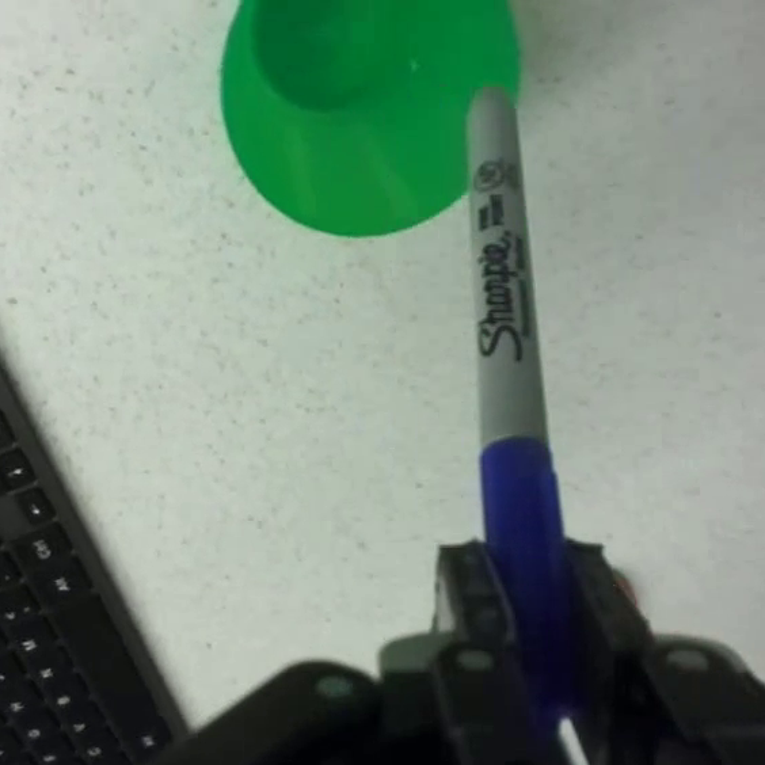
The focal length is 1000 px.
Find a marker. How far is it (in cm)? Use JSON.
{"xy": [521, 490], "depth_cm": 17.1}
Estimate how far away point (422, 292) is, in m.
0.37
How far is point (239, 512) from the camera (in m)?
0.42
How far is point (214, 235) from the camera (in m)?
0.35
